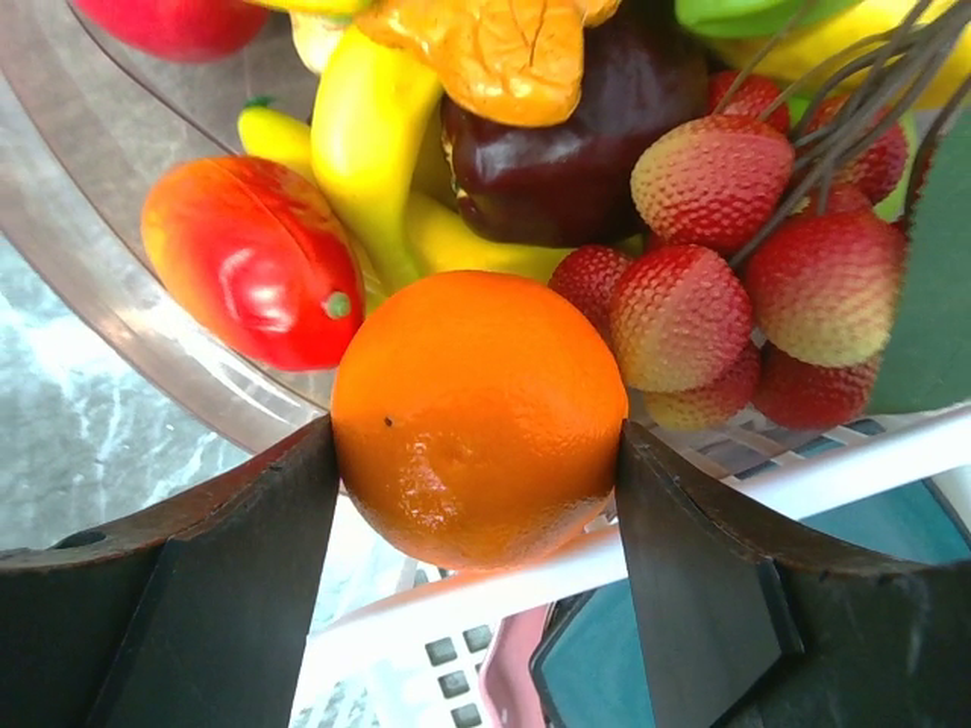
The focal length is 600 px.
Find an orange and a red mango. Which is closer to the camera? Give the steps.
Orange: pixel (478, 408), depth ≈ 12.3 cm
Red mango: pixel (251, 258), depth ≈ 15.3 cm
Compare the depths: 12.3 < 15.3
Answer: orange
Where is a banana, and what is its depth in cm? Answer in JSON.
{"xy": [364, 135], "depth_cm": 17.0}
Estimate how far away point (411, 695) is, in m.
0.322
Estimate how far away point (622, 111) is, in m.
0.167
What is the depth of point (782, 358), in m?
0.169
